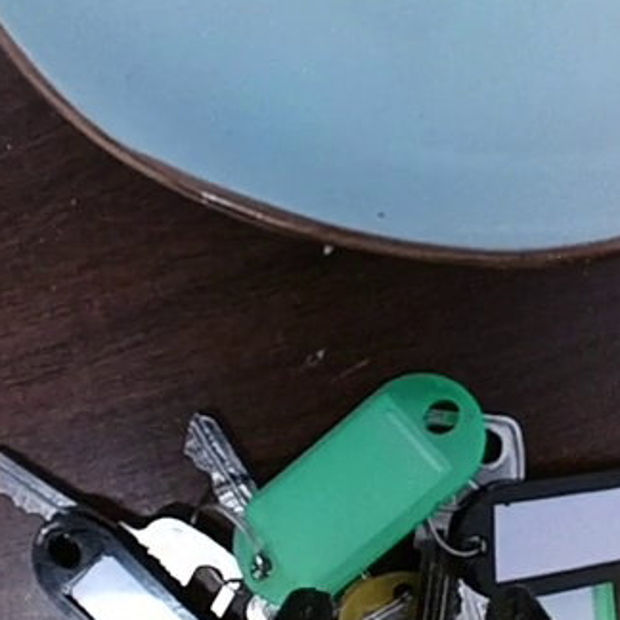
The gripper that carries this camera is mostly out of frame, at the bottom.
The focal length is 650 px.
Operator: With depth held fixed, what translation aligns the gripper with the green tag @ (x=402, y=454)? Reply in plain English.
Robot: Approximately 0.1 cm left and 1.8 cm up.
Operator: If the hand keeps moving straight where it points, how far until the fingertips are level with the green tag @ (x=402, y=454)? Reply in plain English.
Robot: Around 1.9 cm to go.
